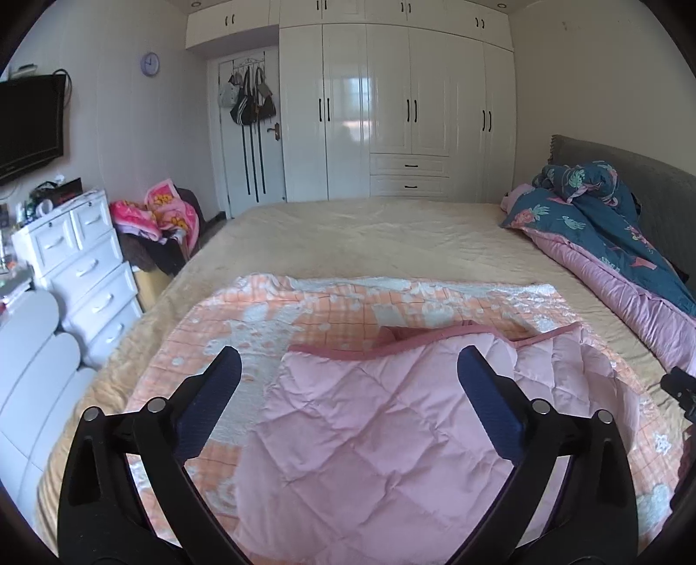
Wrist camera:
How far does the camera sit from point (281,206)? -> Maybe 1.50 m.
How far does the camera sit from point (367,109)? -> Maybe 2.12 m.
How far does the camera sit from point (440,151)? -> Maybe 2.32 m.
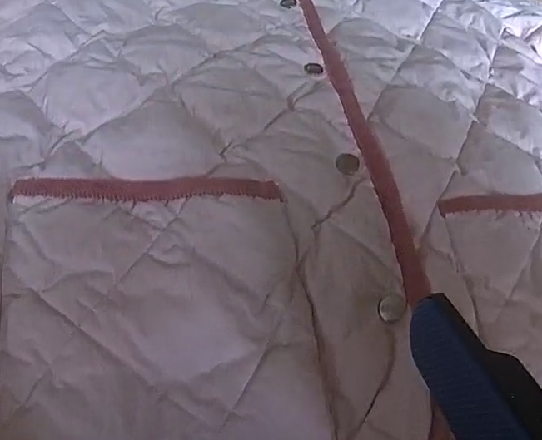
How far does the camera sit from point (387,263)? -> Maybe 0.28 m.
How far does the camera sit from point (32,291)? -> Maybe 0.22 m.
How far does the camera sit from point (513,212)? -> Maybe 0.32 m.
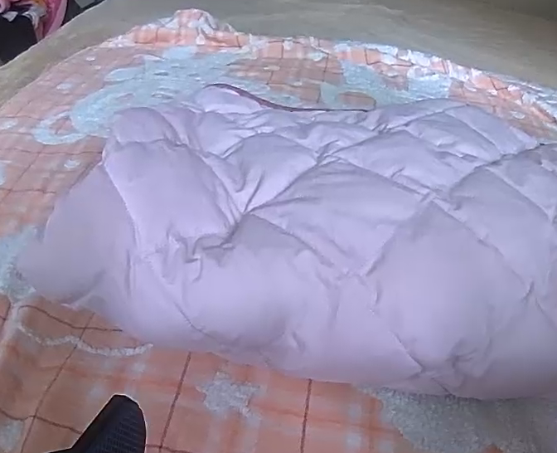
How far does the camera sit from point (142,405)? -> Maybe 0.28 m.
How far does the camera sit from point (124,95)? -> Maybe 0.66 m.
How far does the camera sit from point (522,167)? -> Maybe 0.33 m.
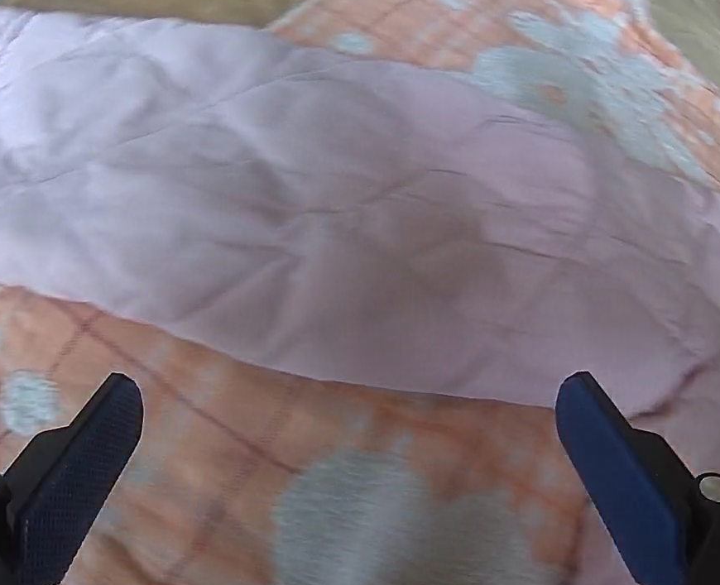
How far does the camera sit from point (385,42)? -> Maybe 0.30 m.
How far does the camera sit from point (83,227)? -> Maybe 0.15 m.
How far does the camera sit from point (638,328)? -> Maybe 0.21 m.
